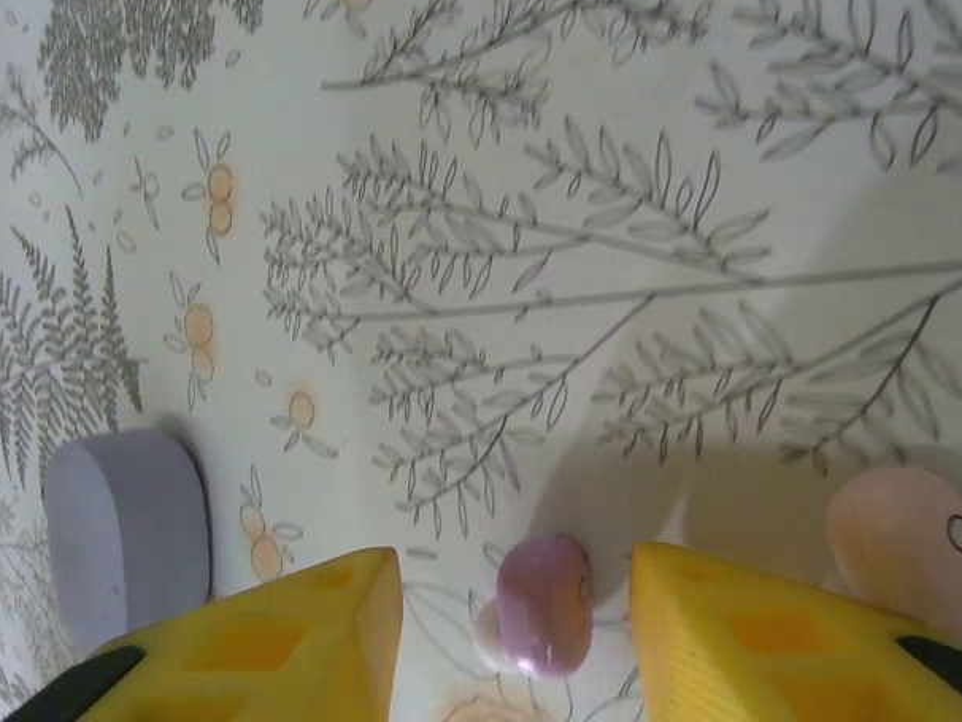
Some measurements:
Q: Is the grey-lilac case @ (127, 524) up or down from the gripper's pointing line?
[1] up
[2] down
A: 2
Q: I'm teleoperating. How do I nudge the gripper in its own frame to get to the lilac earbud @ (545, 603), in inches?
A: Right by 0.2 inches / down by 0.2 inches / back by 0.0 inches.
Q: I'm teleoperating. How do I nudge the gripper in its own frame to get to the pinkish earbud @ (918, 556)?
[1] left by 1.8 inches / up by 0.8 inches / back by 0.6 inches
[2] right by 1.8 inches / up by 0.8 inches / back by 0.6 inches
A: 2
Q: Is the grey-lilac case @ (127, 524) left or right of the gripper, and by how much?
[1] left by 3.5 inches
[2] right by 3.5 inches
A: 1
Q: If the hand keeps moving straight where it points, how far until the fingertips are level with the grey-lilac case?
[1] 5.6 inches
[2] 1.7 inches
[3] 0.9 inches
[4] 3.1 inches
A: 2
